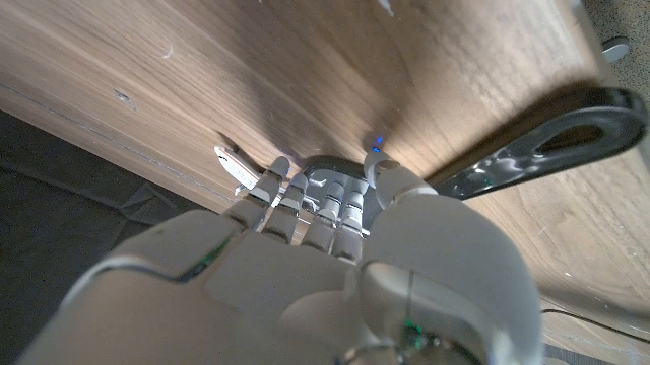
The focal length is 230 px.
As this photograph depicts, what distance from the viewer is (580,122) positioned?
0.068 m

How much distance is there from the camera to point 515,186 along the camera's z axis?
0.328 feet

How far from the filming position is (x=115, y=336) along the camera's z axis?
0.043 meters

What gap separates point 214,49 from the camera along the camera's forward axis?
0.094 meters

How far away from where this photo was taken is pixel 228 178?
21.2 cm

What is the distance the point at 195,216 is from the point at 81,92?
0.187 metres

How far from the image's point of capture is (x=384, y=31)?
0.067 metres

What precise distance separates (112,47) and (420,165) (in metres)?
0.164

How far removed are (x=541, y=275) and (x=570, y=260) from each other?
1.28 inches

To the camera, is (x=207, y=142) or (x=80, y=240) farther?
(x=80, y=240)

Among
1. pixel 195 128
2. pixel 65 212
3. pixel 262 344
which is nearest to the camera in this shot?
pixel 262 344

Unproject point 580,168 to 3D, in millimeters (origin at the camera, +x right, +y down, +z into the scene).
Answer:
(92, -7, 82)

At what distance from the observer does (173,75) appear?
0.382 feet

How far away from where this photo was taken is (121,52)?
4.53 inches

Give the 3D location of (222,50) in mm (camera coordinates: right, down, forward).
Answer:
(-44, -53, 93)

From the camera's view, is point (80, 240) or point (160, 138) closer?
point (160, 138)

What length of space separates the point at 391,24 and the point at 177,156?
21.2cm

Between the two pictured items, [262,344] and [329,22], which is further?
[329,22]

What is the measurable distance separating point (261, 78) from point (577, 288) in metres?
0.242

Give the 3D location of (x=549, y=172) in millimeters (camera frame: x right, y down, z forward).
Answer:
(82, -6, 84)

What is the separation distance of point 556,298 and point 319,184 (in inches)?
8.55

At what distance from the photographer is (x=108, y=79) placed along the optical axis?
0.458ft

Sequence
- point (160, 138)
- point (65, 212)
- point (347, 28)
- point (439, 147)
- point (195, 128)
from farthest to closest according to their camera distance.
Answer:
point (65, 212) > point (160, 138) > point (195, 128) > point (439, 147) > point (347, 28)
